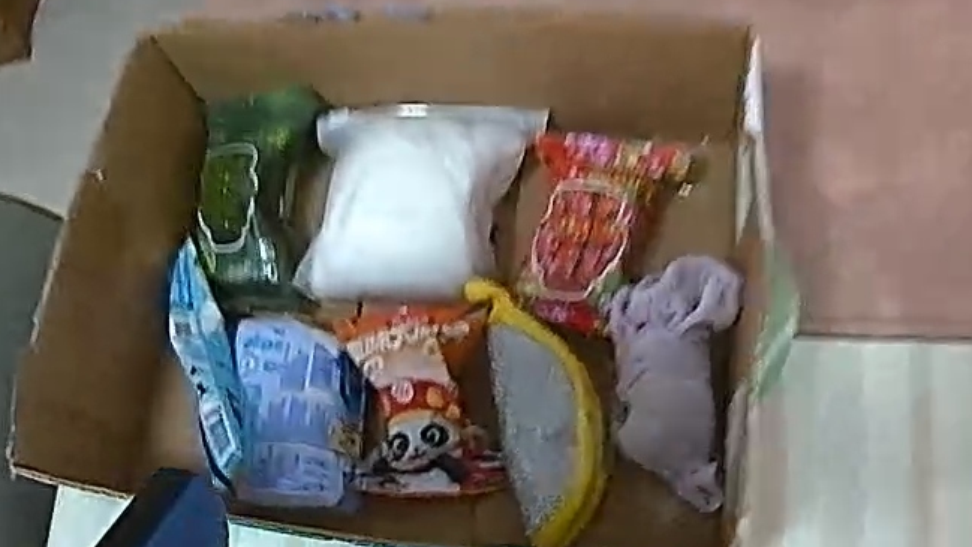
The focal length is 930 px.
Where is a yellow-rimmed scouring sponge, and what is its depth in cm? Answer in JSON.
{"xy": [550, 411], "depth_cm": 42.2}
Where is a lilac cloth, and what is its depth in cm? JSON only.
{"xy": [674, 358], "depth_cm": 41.3}
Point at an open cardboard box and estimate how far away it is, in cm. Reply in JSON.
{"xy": [90, 231], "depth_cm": 43.0}
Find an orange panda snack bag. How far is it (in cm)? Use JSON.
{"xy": [415, 411], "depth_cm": 42.2}
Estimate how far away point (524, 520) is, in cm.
40.6
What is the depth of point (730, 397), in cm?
41.1
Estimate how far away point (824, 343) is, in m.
0.473
